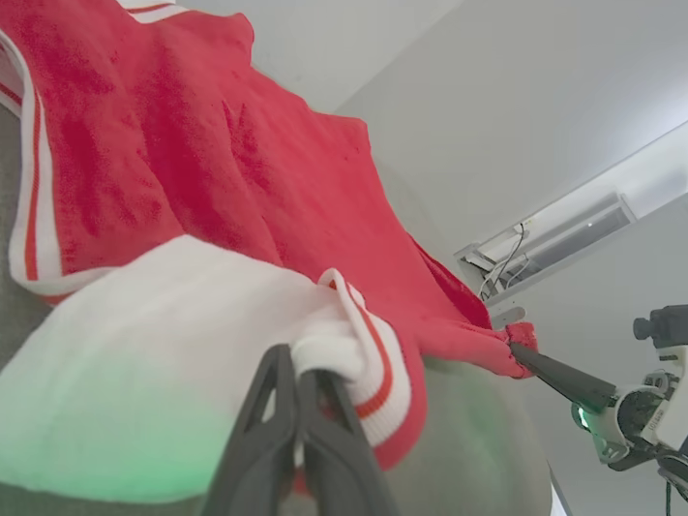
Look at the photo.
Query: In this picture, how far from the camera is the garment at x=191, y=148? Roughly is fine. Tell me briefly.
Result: 9 in, roughly.
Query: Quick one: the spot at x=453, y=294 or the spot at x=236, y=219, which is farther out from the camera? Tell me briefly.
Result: The spot at x=453, y=294 is further.
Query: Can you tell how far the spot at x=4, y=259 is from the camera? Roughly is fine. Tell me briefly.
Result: Around 5 in.
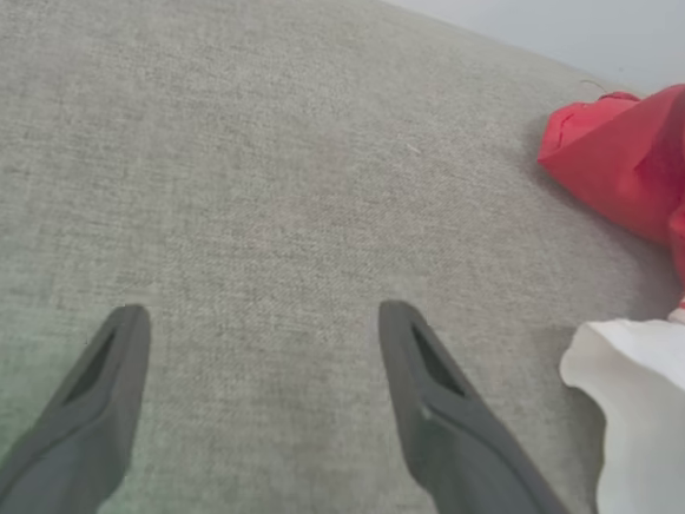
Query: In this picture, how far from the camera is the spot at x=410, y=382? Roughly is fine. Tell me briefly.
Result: 3 in, roughly.
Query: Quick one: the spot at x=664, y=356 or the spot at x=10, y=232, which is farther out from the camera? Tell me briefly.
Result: The spot at x=664, y=356 is further.
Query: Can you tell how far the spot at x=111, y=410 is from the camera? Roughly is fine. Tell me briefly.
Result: Around 3 in.
